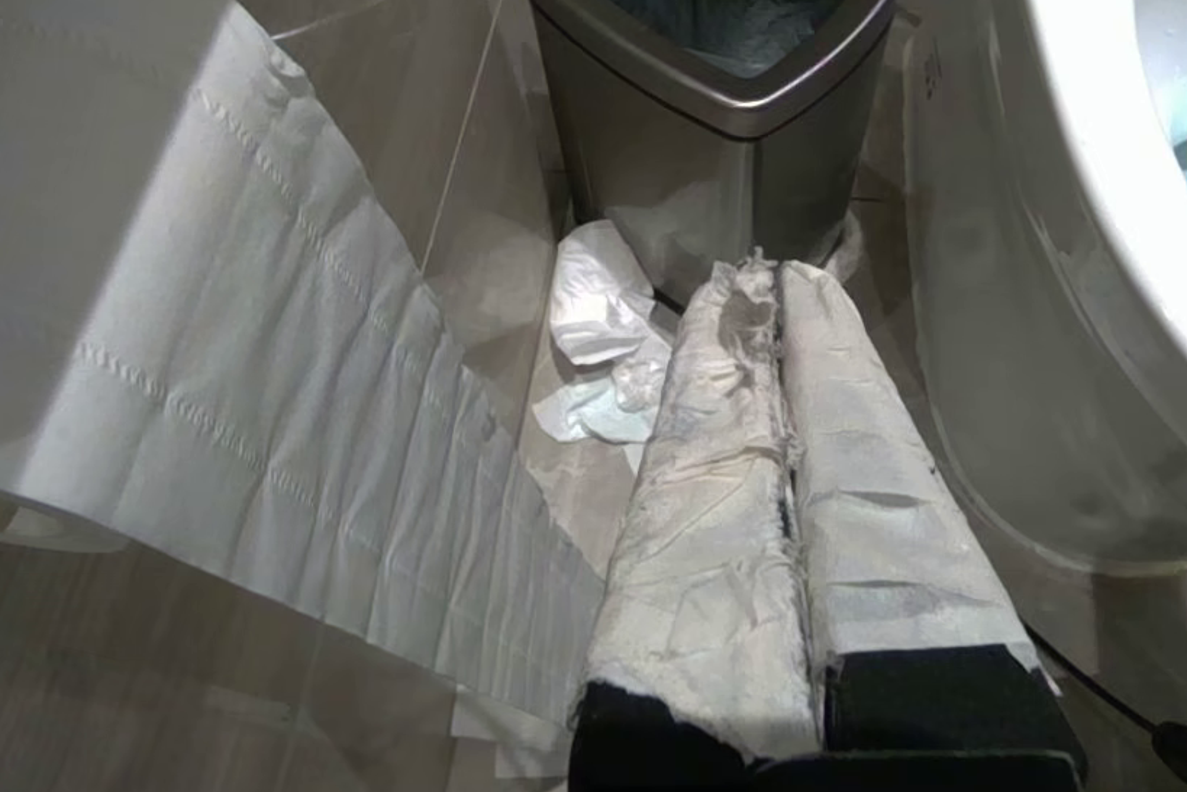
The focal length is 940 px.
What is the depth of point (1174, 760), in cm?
54.1
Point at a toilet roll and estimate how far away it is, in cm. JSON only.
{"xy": [99, 322], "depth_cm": 15.2}
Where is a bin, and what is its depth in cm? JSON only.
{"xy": [710, 0], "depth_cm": 72.7}
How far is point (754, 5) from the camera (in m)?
0.71
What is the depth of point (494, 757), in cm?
64.8
